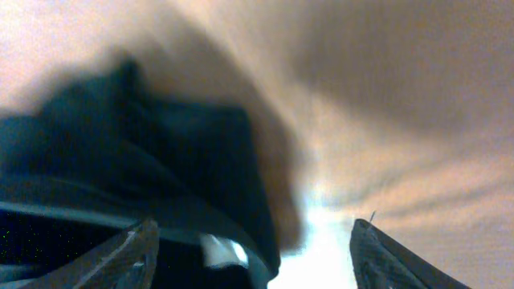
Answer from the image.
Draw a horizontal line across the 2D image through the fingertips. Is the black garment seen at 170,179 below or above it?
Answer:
above
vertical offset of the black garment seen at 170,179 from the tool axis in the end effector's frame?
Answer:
down 0.047 meters
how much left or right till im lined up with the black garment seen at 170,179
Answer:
left 0.071 meters
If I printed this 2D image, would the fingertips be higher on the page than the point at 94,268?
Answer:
yes
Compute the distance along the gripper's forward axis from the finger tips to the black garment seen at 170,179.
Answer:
0.114 meters
